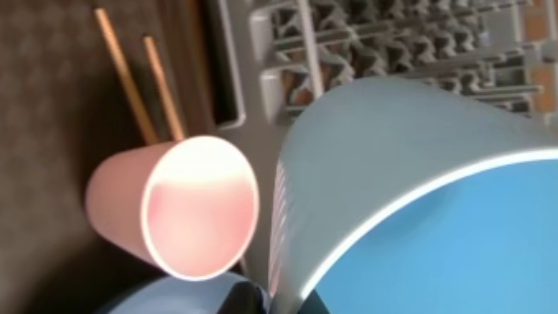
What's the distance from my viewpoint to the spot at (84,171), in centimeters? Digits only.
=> 32.5
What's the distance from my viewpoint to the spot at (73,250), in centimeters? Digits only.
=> 32.2
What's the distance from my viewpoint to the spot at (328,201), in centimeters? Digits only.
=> 9.3
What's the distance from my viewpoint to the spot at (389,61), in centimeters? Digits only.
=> 54.8
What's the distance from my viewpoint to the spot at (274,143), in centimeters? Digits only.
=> 36.5
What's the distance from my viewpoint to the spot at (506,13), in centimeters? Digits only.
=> 68.3
